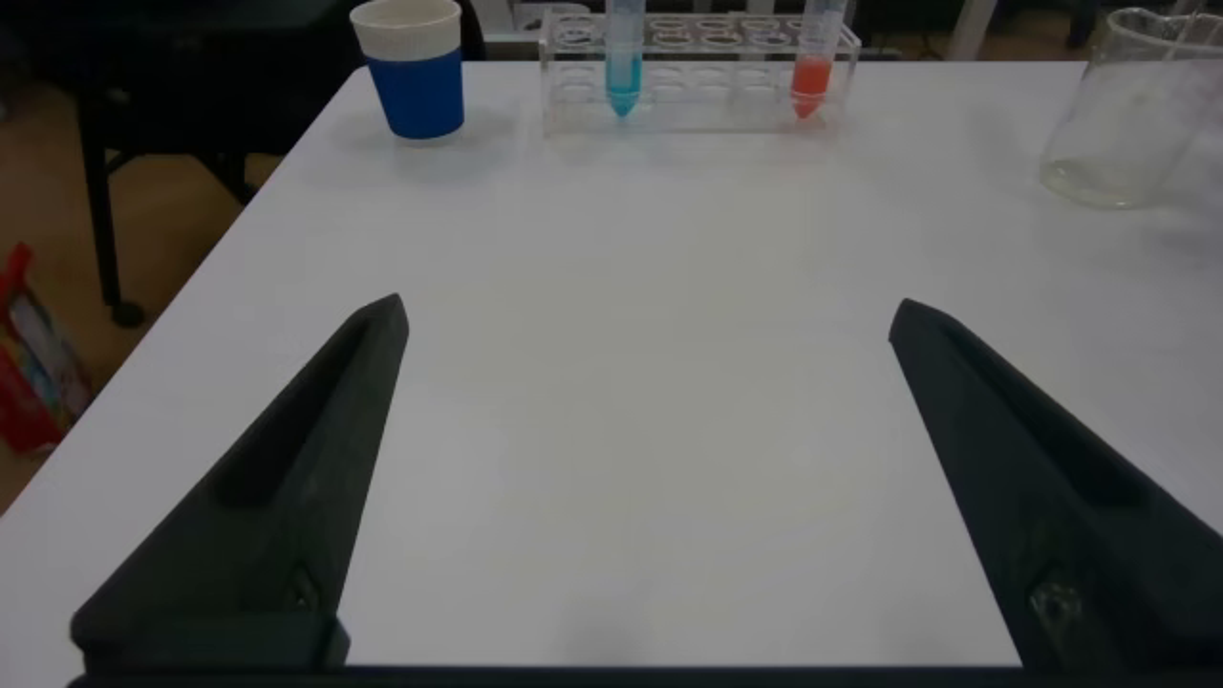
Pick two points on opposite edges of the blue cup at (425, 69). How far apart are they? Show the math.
Real span ≈ 6.2 cm
Opposite edges: (371, 71), (459, 68)
Span in pixels = sqrt((459 - 371)^2 + (71 - 68)^2) = 88 px
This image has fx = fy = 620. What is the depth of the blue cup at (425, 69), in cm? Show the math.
Depth = focal length * real span / span in pixels = 620 * 6.2 / 88 = 43.7 cm
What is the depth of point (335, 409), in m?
0.10
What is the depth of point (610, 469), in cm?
26.7
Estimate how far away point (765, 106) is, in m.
0.51
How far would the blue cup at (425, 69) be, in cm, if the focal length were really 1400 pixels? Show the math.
Depth = focal length * real span / span in pixels = 1400 * 6.2 / 88 = 98.6 cm
